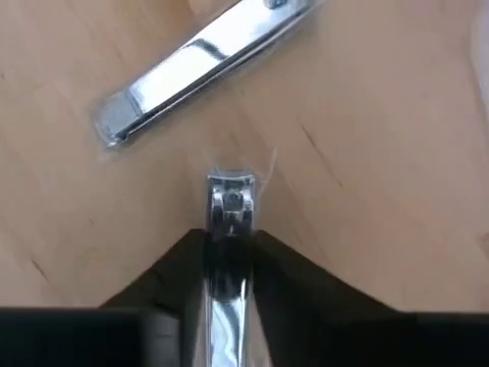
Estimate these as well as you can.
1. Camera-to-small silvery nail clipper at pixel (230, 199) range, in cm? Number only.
9.7
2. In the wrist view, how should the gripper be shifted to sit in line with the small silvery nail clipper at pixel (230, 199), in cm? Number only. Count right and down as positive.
(-0.2, -1.8)
